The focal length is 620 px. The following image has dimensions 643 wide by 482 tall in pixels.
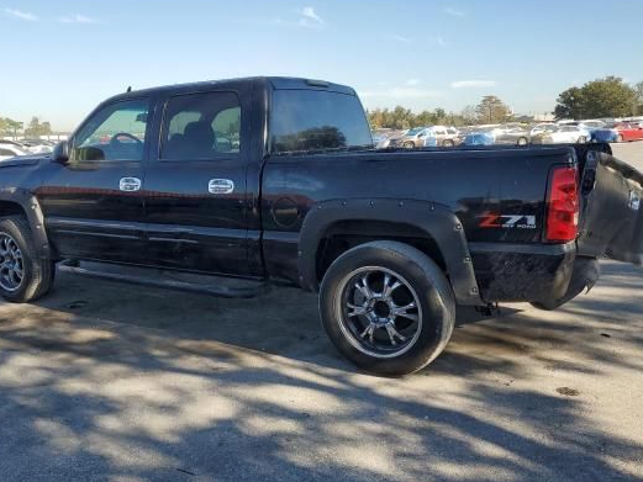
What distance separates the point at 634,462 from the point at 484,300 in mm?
1135

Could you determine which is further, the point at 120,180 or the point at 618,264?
the point at 618,264

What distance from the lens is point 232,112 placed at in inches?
175

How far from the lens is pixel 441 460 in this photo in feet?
9.55

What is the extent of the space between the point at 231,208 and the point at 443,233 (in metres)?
1.54

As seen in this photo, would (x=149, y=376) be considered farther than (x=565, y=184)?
Yes

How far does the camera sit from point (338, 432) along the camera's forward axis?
3.19 meters

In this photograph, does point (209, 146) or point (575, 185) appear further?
point (209, 146)

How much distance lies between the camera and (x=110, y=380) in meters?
3.90

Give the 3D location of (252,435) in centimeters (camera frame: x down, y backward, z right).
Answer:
(99, -317, -35)

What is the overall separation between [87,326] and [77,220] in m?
0.92

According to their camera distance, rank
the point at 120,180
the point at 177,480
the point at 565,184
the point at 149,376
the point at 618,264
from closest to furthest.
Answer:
the point at 177,480, the point at 565,184, the point at 149,376, the point at 120,180, the point at 618,264

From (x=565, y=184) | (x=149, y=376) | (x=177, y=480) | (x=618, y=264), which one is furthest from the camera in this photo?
(x=618, y=264)

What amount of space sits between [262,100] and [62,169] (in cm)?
211

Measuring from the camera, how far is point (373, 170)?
375cm

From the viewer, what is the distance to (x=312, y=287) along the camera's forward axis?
417cm

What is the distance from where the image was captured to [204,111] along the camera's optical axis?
181 inches

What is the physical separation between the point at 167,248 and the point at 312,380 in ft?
5.42

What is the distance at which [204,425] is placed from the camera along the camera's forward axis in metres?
3.27

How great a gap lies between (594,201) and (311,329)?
2.20 meters

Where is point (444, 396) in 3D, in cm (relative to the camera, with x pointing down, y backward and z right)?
(89, -358, 70)

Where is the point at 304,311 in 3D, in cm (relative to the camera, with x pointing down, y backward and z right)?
(60, -529, -15)

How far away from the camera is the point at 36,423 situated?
3.33 metres
